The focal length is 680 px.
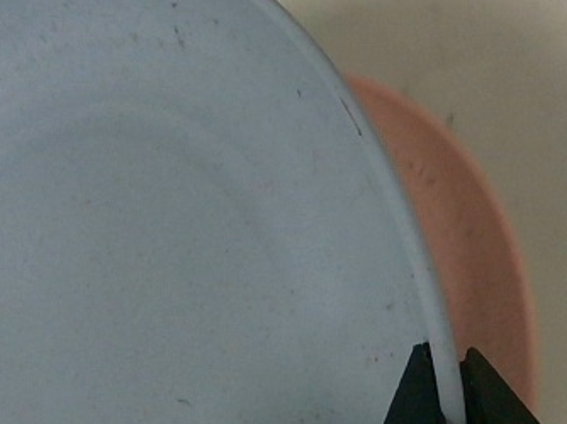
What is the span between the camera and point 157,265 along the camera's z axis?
15.0cm

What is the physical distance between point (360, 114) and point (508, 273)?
0.120 meters

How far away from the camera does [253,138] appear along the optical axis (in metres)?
0.137

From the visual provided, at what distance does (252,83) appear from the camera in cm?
13.4

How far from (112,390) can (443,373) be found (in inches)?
3.39

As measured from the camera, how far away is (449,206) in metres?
0.227

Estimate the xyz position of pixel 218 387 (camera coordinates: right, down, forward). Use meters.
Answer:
(-0.013, 0.035, 0.135)

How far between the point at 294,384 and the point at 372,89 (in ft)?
0.497

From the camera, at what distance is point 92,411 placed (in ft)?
0.500

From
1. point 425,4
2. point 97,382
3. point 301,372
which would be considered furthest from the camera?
point 425,4

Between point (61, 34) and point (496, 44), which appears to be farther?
point (496, 44)

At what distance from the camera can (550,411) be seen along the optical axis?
0.203 meters

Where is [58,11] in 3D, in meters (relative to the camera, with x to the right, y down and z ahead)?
(-0.053, -0.047, 0.166)

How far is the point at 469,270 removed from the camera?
0.696 feet

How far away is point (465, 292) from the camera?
0.692ft

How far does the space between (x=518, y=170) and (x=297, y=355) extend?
0.146 m

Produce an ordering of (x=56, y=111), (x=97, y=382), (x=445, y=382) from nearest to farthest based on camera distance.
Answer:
(x=445, y=382) → (x=97, y=382) → (x=56, y=111)

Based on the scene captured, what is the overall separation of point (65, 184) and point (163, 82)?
0.128 feet

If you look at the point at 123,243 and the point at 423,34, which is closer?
the point at 123,243

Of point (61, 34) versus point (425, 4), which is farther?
point (425, 4)

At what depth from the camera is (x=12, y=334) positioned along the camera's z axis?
0.563 feet

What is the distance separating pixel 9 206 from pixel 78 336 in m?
0.045

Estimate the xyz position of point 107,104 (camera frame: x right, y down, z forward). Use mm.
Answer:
(-41, -26, 167)
